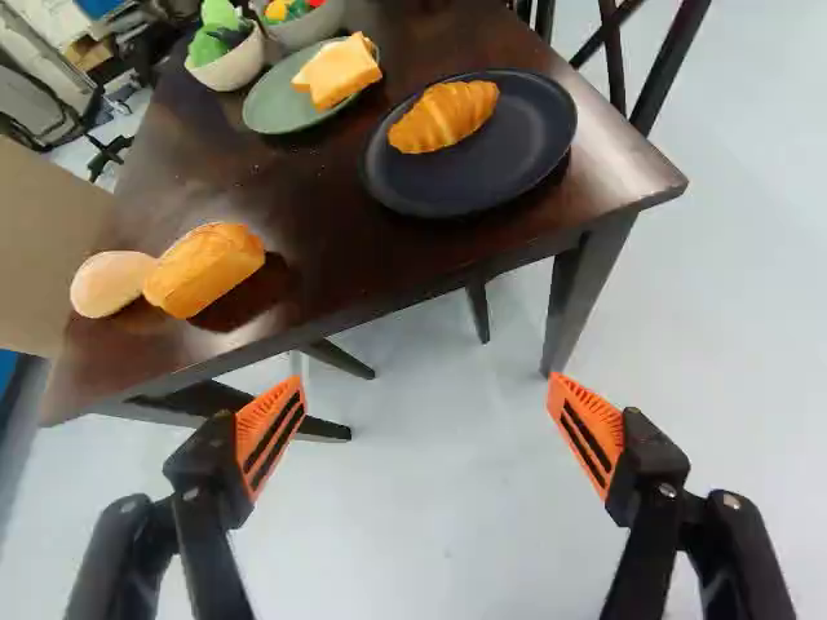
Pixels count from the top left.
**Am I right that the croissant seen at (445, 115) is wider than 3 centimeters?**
Yes.

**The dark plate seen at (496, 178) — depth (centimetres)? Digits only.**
33.3

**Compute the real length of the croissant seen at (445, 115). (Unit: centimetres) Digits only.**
11.9

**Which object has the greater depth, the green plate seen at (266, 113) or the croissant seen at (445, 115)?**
green plate

